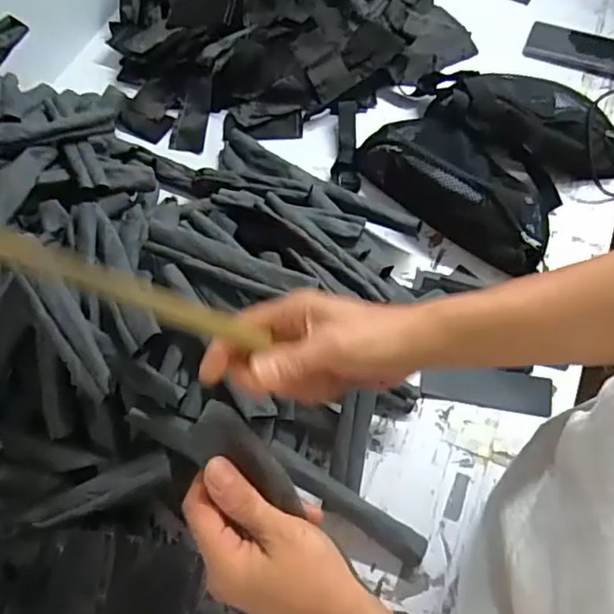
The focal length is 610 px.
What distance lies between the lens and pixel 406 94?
3.124 feet

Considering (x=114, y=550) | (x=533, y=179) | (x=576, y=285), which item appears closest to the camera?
(x=576, y=285)

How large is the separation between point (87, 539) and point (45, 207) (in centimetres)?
36.9

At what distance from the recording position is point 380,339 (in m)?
0.39

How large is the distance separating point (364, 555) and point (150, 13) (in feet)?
2.94

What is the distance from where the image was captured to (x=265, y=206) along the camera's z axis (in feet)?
2.33

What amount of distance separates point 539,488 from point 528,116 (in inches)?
24.24

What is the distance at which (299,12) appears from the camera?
977 millimetres

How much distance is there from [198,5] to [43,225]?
0.55m

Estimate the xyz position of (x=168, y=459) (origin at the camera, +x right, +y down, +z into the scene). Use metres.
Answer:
(-0.136, 0.150, 0.607)

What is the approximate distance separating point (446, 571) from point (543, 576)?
30.5 cm

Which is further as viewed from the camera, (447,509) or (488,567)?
(447,509)

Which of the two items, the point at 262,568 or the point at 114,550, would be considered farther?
the point at 114,550

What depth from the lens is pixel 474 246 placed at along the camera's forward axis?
80.8cm

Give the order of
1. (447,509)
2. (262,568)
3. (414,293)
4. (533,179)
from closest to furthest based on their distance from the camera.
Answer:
(262,568), (447,509), (414,293), (533,179)

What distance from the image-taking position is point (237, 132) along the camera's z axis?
88.7 centimetres

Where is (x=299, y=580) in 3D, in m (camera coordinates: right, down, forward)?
(-0.004, 0.150, 0.342)

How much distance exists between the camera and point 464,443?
2.279 feet

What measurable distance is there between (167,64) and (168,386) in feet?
1.92

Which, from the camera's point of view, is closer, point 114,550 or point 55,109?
point 114,550

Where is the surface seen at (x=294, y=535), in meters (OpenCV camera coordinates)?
(-0.007, 0.131, 0.356)

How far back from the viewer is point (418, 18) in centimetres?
101.7

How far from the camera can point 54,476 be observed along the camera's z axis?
0.62 metres
